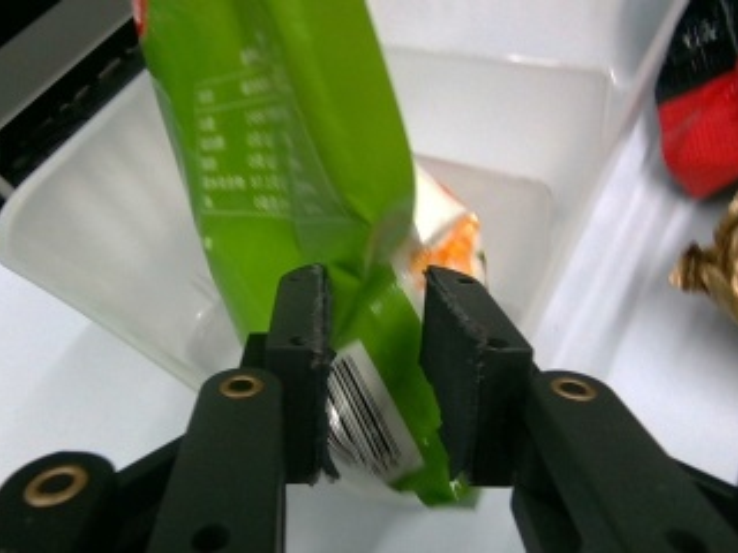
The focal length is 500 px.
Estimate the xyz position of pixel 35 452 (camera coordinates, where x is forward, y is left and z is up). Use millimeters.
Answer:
(200, 141, -75)

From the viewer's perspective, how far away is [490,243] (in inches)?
8.32

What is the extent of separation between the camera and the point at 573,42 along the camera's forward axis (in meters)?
0.273

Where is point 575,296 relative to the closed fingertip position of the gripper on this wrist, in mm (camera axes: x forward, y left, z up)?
(76, -74, 0)

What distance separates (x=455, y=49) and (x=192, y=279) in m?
0.200

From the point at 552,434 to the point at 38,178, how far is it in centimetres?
16.0

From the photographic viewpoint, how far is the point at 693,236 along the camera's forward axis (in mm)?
195

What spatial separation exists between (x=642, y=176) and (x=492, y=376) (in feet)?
0.578

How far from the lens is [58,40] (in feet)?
4.524

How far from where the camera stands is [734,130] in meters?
0.184

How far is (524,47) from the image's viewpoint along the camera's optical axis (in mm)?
280

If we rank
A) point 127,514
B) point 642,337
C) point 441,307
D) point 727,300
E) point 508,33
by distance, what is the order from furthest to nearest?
point 508,33 > point 642,337 > point 727,300 > point 441,307 > point 127,514

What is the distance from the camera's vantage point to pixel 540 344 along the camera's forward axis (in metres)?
0.182

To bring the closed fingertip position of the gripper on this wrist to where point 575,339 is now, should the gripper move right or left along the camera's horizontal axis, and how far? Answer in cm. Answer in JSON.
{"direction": "right", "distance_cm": 7.1}

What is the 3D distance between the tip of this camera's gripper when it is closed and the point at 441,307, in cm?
2.5

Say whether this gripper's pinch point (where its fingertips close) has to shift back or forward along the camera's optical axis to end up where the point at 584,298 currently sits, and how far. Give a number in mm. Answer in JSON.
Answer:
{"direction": "forward", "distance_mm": 75}

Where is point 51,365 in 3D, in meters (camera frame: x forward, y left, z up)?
(0.224, 0.150, -0.042)

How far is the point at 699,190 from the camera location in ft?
0.627

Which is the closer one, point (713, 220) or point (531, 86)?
point (713, 220)

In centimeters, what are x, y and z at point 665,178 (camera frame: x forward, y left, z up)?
(21.1, -11.9, 4.0)

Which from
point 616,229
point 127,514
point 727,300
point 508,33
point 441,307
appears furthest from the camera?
point 508,33

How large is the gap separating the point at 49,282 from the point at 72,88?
79.85 inches

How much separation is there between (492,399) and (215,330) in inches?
6.36

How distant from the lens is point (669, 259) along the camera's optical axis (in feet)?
0.628

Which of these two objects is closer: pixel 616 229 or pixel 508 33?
pixel 616 229

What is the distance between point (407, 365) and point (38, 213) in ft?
0.409

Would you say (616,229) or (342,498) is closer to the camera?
(342,498)
